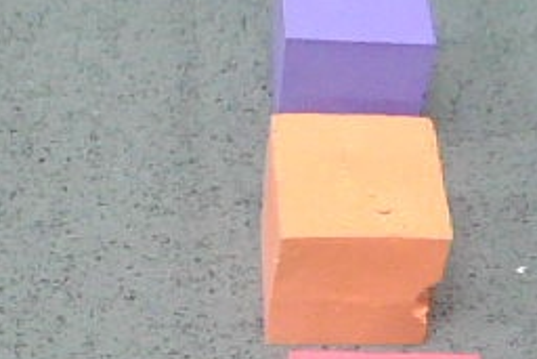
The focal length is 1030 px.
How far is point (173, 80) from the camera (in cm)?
47.0
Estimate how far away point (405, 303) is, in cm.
36.7
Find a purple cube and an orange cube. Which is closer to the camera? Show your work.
Purple cube: at (355, 38), depth ~ 40.9 cm
Orange cube: at (359, 234), depth ~ 34.0 cm
Depths: 34.0 < 40.9
Closer to the camera: orange cube
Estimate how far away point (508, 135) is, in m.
0.471
